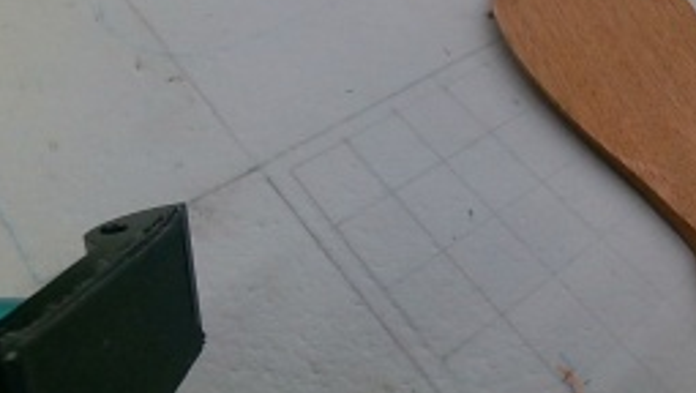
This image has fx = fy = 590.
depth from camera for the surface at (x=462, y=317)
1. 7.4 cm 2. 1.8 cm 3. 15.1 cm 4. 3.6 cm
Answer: 3. 15.1 cm
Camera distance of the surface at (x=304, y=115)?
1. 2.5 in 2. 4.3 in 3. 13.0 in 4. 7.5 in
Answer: 4. 7.5 in
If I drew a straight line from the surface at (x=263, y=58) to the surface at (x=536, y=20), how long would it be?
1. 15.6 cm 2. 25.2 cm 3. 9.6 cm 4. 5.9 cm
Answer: 3. 9.6 cm
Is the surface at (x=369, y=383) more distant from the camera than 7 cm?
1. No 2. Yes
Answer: 2. Yes
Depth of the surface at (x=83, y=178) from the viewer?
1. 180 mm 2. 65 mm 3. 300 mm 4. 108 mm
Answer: 1. 180 mm
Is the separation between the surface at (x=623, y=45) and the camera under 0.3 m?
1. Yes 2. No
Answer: 1. Yes
